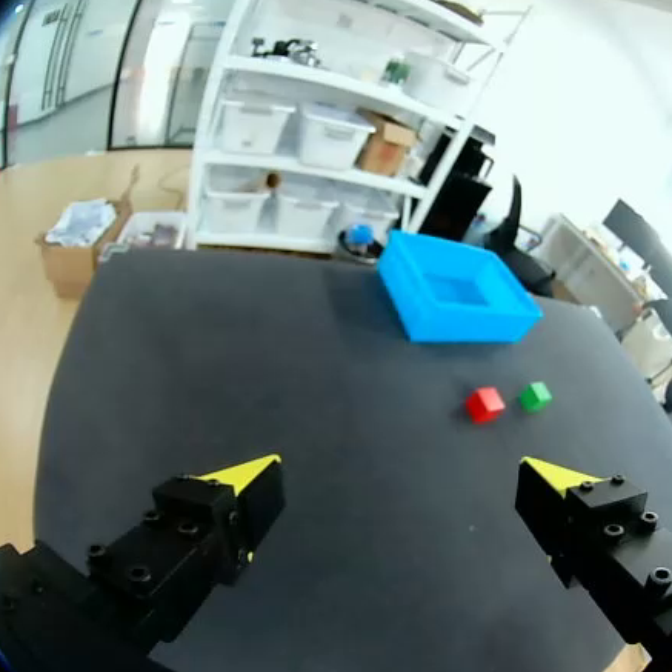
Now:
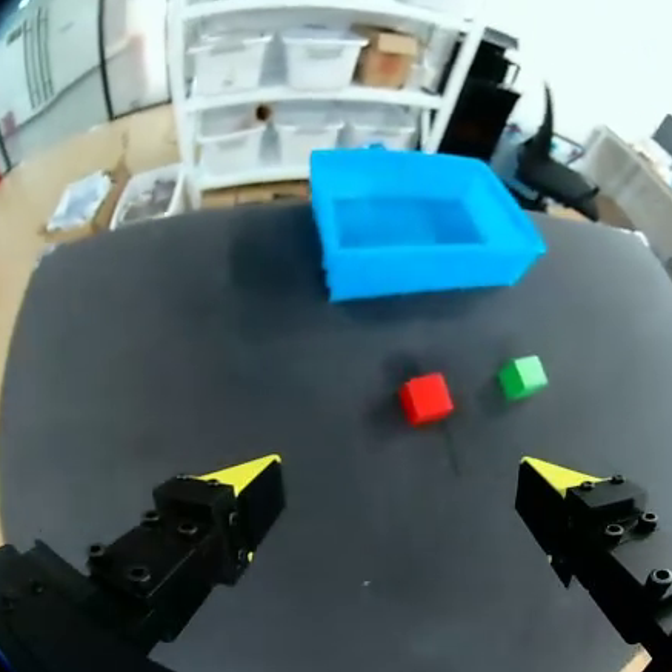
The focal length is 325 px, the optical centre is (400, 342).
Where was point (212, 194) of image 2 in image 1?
[207, 250]
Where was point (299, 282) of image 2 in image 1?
[385, 325]
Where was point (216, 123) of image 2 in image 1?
[219, 180]
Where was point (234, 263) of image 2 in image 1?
[333, 304]
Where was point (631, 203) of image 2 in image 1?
[580, 286]
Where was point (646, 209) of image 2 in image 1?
[594, 290]
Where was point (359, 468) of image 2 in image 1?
[452, 448]
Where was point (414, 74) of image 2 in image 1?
[404, 163]
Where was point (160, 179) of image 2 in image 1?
[161, 223]
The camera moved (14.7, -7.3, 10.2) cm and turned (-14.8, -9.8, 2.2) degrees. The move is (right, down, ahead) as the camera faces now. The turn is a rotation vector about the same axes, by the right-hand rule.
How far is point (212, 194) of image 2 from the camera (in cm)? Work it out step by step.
In image 1: (207, 250)
Lens distortion: too large to triangulate
Depth by eye: about 125.0 cm
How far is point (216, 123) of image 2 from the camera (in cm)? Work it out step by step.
In image 1: (219, 180)
Lens distortion: too large to triangulate
Depth by eye: about 101.3 cm
